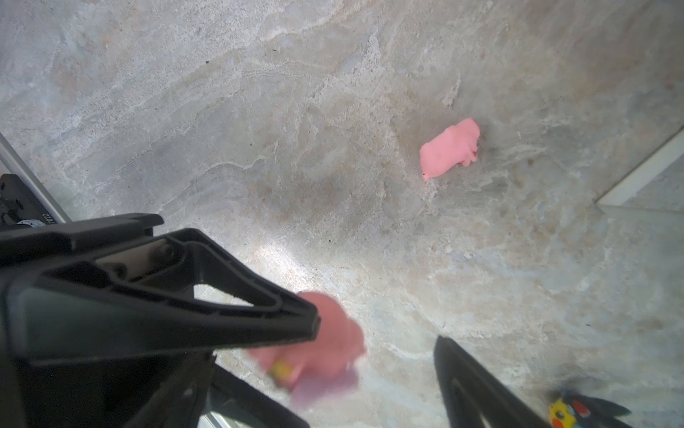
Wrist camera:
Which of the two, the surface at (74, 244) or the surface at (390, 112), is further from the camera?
I'd go with the surface at (390, 112).
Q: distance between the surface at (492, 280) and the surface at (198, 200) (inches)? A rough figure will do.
12 inches or so.
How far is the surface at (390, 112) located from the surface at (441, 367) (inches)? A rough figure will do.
About 7 inches.
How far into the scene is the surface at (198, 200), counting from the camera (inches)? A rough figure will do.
Roughly 10 inches from the viewpoint.
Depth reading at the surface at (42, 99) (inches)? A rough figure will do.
That's 12 inches.
